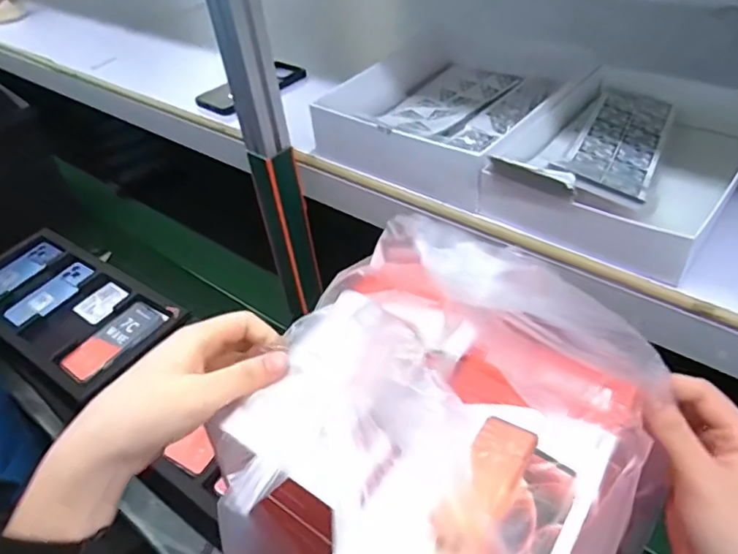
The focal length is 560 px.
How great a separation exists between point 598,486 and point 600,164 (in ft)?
1.35

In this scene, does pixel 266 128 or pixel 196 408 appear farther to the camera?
pixel 266 128

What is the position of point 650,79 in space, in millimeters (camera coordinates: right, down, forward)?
(366, -257, 732)

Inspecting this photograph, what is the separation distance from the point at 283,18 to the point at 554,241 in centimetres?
114.7

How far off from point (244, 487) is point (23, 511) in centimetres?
11.1

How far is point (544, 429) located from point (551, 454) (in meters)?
0.01

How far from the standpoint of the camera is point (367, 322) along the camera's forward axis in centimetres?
27.7

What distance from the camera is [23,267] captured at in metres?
1.15

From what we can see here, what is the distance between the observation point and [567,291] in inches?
10.96

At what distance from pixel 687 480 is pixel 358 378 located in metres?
0.19

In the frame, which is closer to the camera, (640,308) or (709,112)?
(640,308)

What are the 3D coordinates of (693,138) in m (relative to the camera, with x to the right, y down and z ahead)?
(0.363, -0.155, 0.630)

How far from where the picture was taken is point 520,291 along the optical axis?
25.6 centimetres

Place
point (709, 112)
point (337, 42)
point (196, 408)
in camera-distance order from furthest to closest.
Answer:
point (337, 42) → point (709, 112) → point (196, 408)

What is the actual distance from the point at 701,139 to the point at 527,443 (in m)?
0.51

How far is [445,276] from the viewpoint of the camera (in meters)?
0.24

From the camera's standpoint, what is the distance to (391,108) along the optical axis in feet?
2.48

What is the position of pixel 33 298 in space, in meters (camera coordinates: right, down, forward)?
(-0.645, 0.042, 1.084)

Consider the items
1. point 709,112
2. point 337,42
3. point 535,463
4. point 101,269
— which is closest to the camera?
point 535,463

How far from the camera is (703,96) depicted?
70.0 centimetres

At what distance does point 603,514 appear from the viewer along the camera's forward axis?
26.2cm

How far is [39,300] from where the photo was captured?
1.08 metres

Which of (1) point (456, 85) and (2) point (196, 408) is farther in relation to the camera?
(1) point (456, 85)
